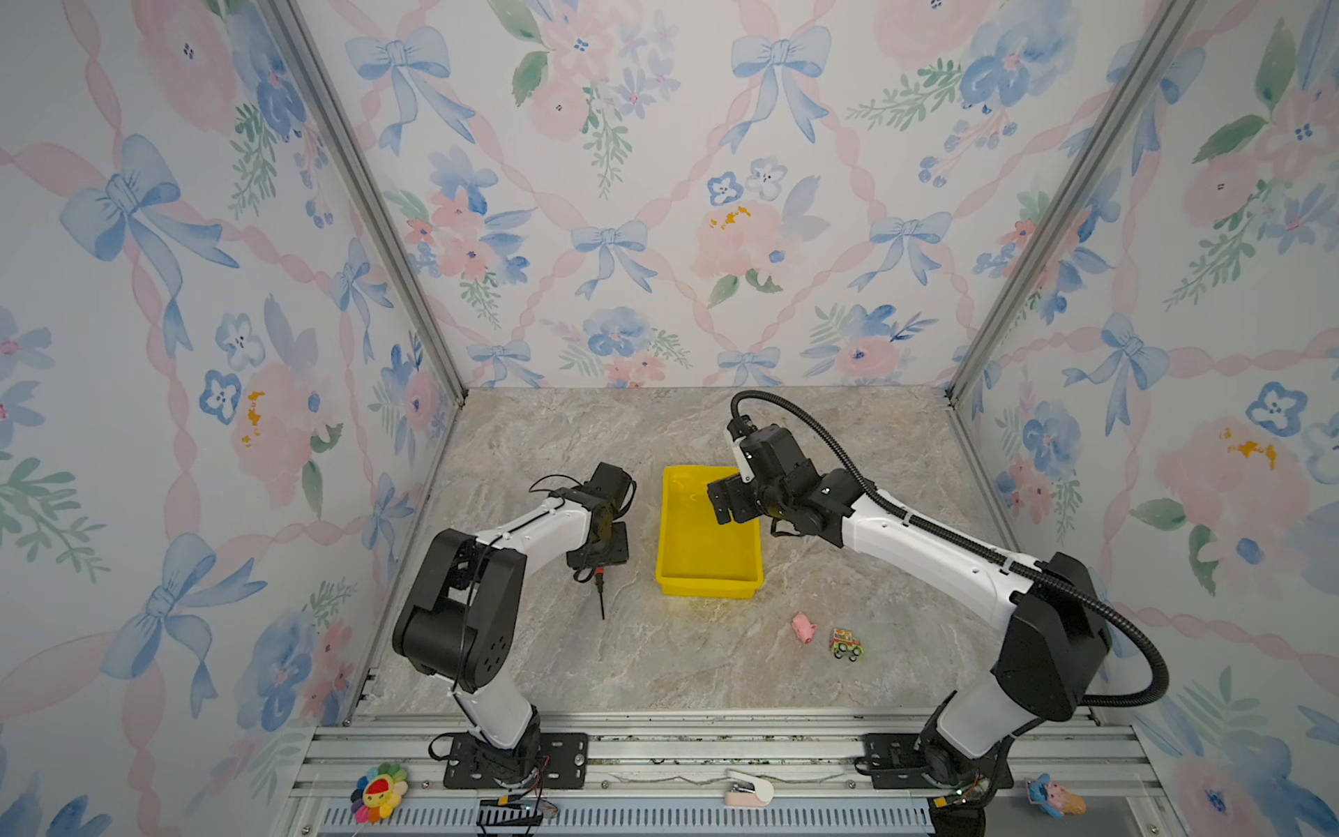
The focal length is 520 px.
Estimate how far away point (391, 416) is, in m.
0.995
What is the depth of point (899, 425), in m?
1.166
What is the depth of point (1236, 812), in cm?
64.2
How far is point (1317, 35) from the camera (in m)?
0.555
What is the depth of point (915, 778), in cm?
73.5
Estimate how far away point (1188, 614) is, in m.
0.689
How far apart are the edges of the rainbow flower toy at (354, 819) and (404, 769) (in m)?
0.077
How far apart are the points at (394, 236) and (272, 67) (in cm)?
27.7
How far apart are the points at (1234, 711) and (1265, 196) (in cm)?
61.8
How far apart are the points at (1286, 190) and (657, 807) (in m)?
1.070
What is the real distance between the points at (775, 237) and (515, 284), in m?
0.516
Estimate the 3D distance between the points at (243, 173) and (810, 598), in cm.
101.4
